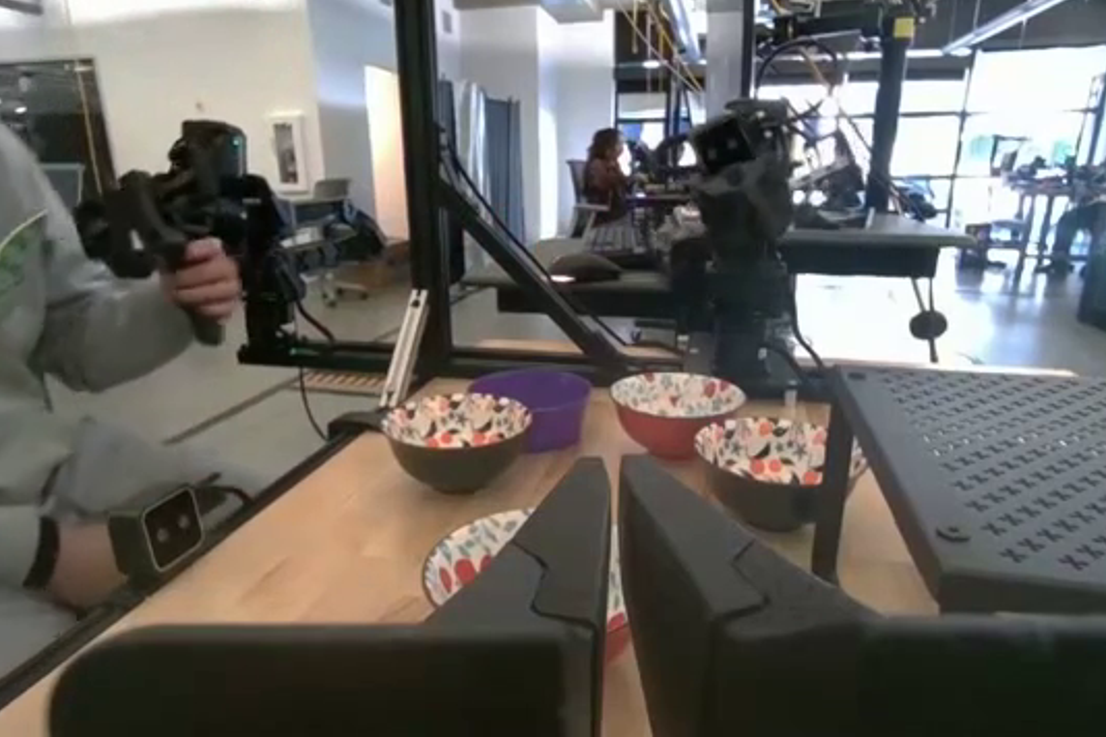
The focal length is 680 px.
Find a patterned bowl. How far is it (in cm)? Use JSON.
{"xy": [684, 392], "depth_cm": 62.7}
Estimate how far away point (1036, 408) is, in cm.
32.5
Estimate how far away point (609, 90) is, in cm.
467.9
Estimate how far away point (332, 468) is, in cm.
58.3
